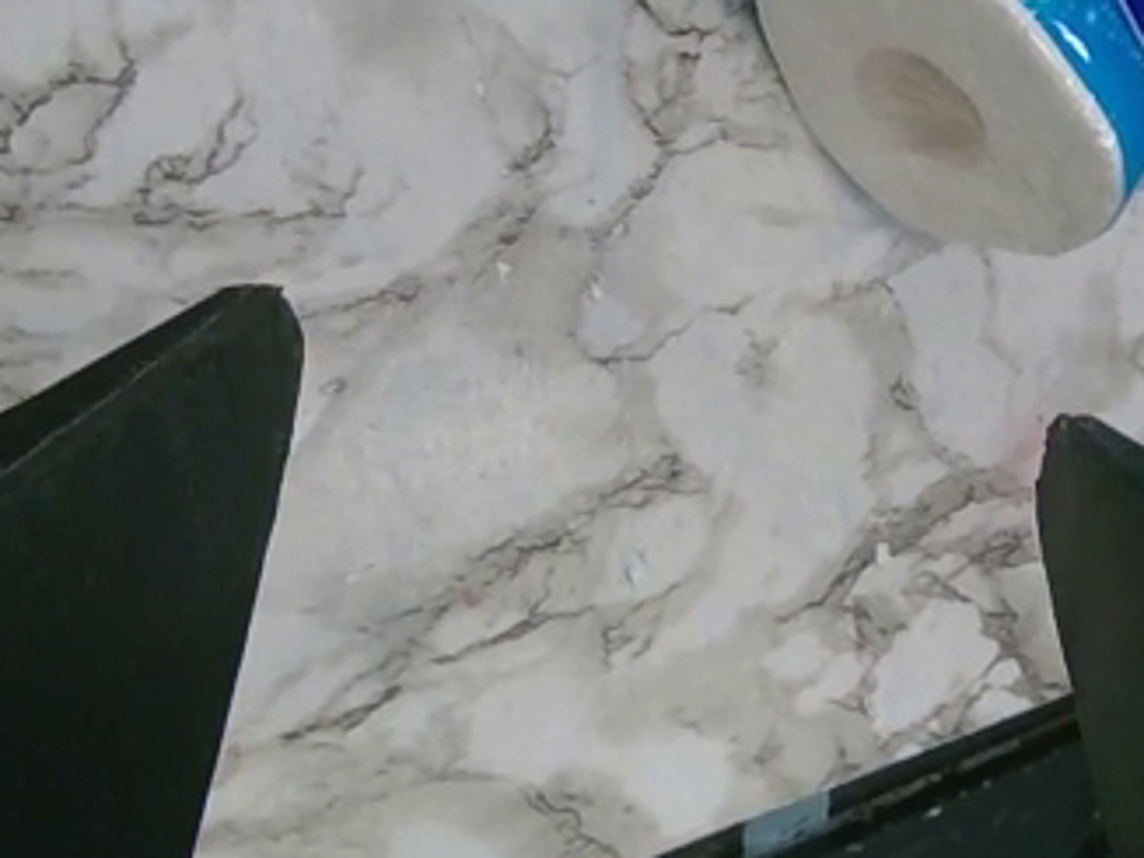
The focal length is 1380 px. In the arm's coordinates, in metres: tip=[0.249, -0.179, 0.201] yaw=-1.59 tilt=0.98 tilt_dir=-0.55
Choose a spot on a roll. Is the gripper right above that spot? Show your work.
Roll: at (995, 22)
Where the gripper would land: (165, 310)
Gap right in the picture ≈ 0.158 m
Gap up in the picture ≈ 0.064 m
Picture right, in the arm's axes = (cos(yaw), sin(yaw)) = (cos(-1.59), sin(-1.59)) = (-0.019, -1.000)
Picture up, in the arm's axes = (-sin(yaw), cos(yaw)) = (1.000, -0.019)
Move = gap right × picture right + gap up × picture up = 0.158 × (-0.019, -1.000) + 0.064 × (1.000, -0.019) = (0.061, -0.159) m
New position = tip + move = (0.249, -0.179) + (0.061, -0.159) = (0.310, -0.338) m
Length of the move = √(0.061² + (-0.159)²) = 0.170 m
Lined up (within 0.02 m)? 0.170 ≥ 0.02, so no
